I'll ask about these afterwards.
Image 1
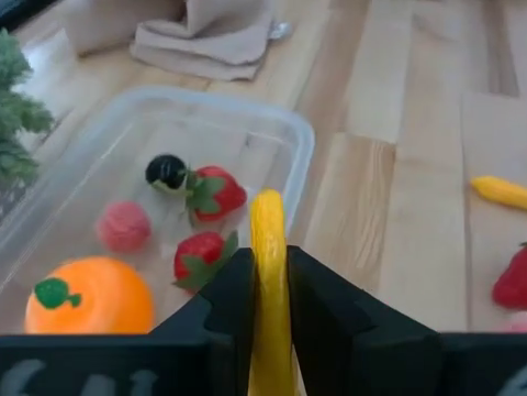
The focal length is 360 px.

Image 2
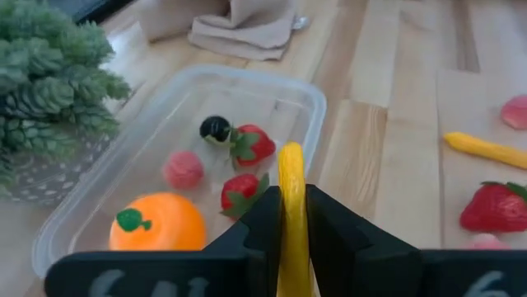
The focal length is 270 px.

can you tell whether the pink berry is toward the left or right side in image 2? Left.
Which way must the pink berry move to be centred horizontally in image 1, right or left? Right.
